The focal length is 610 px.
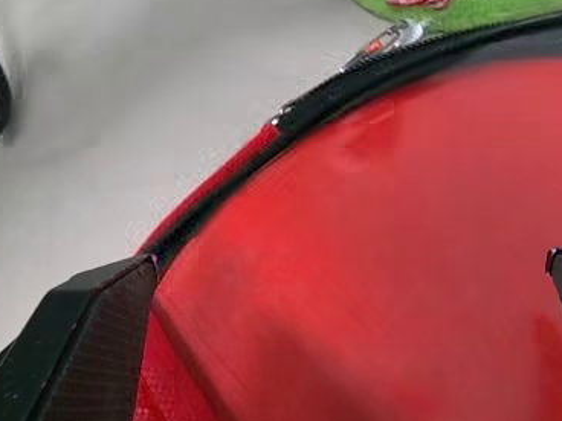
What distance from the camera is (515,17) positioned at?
19.9cm

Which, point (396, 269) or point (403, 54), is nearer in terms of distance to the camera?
point (396, 269)

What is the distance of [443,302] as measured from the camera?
0.378ft

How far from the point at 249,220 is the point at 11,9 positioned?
0.677ft

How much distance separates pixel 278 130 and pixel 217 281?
0.152 feet

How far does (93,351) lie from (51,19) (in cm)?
23.2

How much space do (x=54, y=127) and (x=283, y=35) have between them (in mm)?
93

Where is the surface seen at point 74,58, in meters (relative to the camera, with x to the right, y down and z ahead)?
(-0.085, -0.062, 0.247)

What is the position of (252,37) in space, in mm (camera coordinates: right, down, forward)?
(-10, -66, 231)

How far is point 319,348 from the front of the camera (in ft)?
0.384

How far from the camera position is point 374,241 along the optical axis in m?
0.127

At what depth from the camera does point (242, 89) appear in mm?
215

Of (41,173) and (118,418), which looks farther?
(41,173)

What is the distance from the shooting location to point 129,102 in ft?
0.736

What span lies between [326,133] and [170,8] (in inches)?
5.35

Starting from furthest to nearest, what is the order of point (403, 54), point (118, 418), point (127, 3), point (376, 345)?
1. point (127, 3)
2. point (403, 54)
3. point (376, 345)
4. point (118, 418)

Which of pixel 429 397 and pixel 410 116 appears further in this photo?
pixel 410 116

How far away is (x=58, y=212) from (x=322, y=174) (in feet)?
0.338

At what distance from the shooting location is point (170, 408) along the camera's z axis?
0.364ft

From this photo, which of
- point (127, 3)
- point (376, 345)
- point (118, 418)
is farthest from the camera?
point (127, 3)

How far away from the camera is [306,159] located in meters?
0.144

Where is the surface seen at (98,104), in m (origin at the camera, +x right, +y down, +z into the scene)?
(-0.069, -0.040, 0.227)

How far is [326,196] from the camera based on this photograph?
13.7 cm
